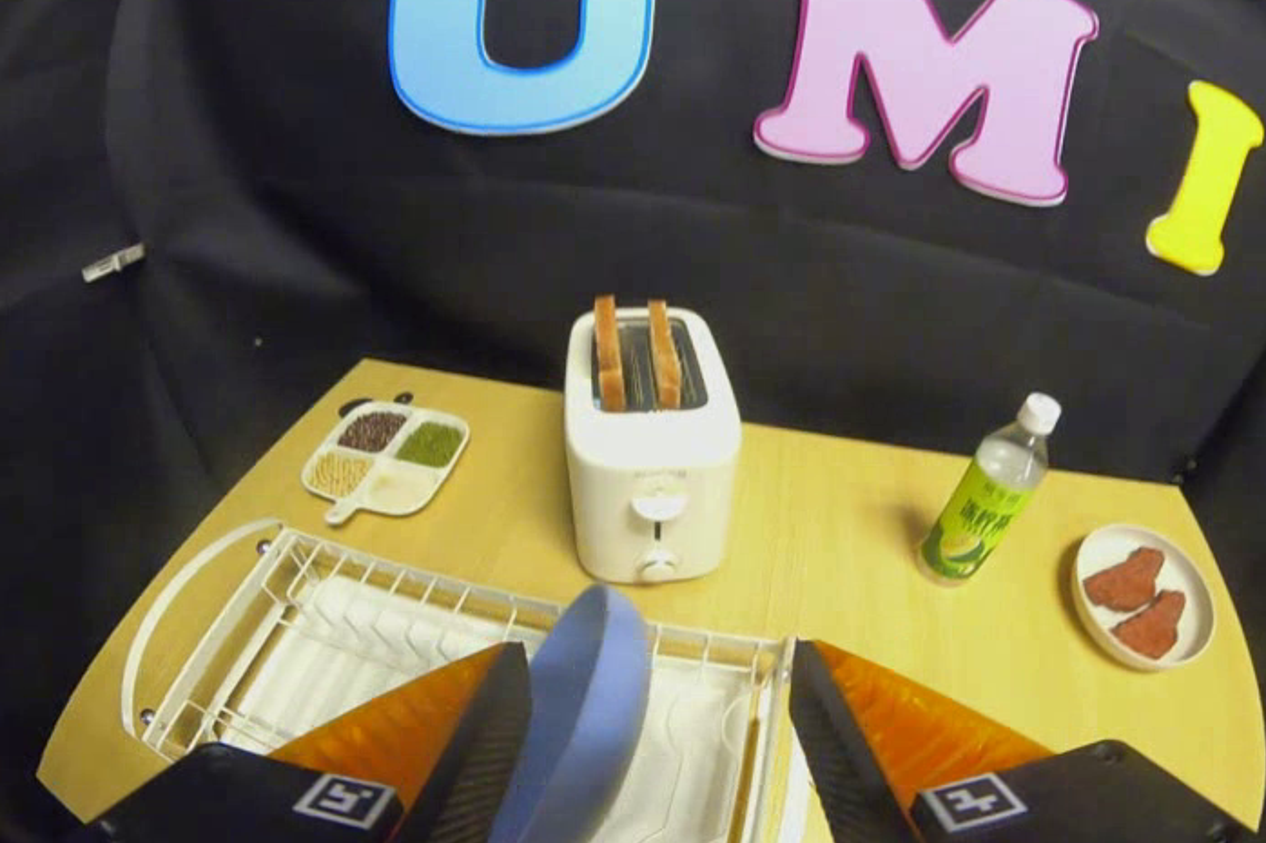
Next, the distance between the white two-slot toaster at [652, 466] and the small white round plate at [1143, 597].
0.518 meters
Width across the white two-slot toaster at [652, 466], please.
0.119 meters
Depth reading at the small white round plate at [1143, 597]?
0.435 meters
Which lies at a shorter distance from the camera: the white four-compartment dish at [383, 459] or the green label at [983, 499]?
the green label
